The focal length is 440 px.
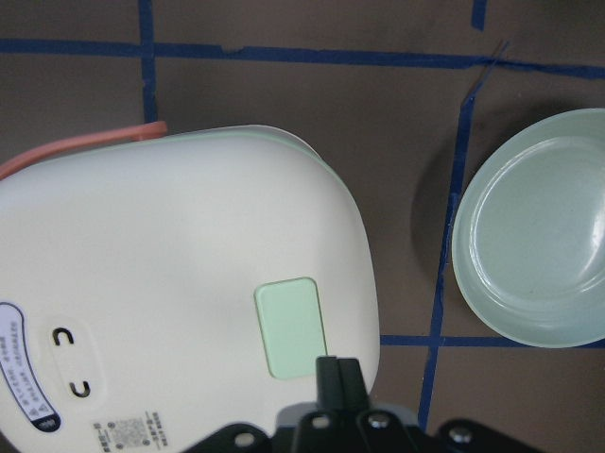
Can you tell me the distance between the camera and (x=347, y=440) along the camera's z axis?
0.108 meters

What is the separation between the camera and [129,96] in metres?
0.331

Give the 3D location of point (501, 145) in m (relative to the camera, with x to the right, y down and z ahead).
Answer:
(0.155, -0.063, 0.350)

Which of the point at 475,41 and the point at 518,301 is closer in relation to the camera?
the point at 475,41

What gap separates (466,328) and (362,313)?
0.790 feet

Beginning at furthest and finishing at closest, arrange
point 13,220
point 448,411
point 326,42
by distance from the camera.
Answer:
point 448,411 → point 326,42 → point 13,220

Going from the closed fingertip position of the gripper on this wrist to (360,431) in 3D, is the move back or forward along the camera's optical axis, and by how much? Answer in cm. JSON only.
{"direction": "back", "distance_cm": 4.9}

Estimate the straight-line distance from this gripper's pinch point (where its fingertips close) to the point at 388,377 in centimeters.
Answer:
26.8

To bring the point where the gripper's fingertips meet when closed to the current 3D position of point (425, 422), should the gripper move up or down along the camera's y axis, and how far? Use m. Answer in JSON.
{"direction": "down", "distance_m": 0.132}

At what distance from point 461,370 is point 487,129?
0.720 feet

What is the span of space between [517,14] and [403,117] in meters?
0.111

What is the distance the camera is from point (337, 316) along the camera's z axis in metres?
0.187

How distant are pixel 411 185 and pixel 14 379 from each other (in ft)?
0.946

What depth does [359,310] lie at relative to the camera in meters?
0.191

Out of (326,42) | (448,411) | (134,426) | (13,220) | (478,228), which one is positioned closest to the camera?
(13,220)

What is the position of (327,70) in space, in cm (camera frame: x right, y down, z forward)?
(1.5, -11.6, 33.0)

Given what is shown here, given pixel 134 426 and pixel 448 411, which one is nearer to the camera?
pixel 134 426

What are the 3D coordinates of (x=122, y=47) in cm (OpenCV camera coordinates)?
(-13.7, -13.0, 32.2)

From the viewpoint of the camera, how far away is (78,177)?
175mm

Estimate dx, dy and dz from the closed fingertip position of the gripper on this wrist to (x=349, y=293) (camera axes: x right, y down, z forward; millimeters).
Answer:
(7, -30, 28)

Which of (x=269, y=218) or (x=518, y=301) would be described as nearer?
(x=269, y=218)

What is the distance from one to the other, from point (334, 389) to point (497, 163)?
10.29 inches

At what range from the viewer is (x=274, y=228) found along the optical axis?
0.176 metres

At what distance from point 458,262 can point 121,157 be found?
0.271m

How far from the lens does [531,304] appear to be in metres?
0.378

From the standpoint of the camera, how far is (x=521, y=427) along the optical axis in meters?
0.425

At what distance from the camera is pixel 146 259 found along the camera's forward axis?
0.176 meters
